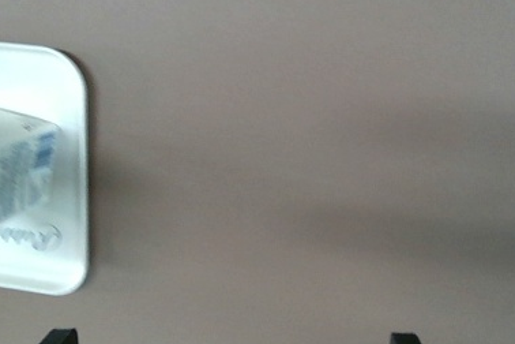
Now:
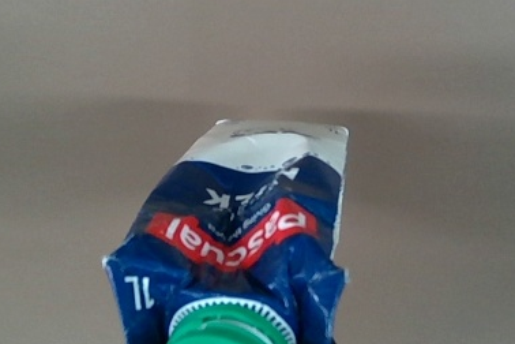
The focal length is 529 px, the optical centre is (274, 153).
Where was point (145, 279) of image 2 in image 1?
moved
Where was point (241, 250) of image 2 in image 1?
moved
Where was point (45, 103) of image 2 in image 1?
[300, 179]
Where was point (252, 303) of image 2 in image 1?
moved
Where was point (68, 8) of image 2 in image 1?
[344, 88]
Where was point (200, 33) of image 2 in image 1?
[477, 123]
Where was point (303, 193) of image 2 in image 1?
moved
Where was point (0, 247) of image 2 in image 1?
[220, 318]
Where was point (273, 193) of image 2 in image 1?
moved
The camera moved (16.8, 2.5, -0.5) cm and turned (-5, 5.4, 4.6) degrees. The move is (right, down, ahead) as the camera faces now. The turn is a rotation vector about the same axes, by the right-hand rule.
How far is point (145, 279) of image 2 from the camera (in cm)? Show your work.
Match in image 1: it moved, so can't triangulate
Estimated depth ~ 12.1 cm
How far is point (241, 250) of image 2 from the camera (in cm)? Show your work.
Match in image 1: it moved, so can't triangulate
Estimated depth ~ 14.1 cm
